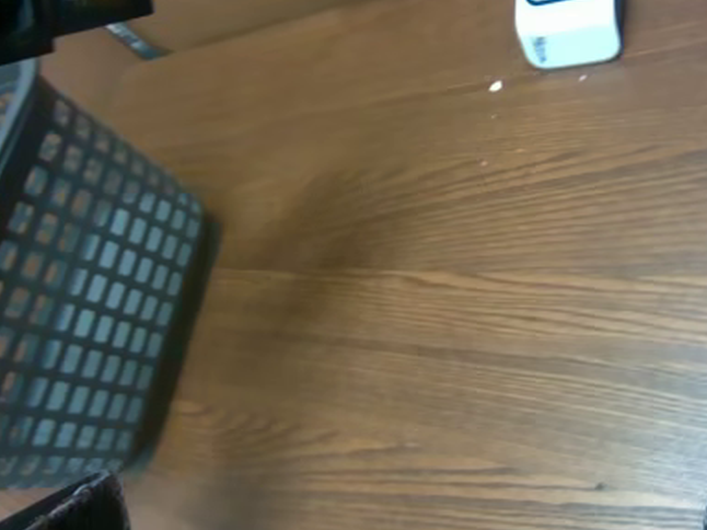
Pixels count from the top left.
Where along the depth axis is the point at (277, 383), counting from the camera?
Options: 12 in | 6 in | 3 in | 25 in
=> 25 in
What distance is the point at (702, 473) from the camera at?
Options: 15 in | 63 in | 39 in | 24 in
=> 15 in
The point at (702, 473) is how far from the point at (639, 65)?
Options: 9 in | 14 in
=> 14 in
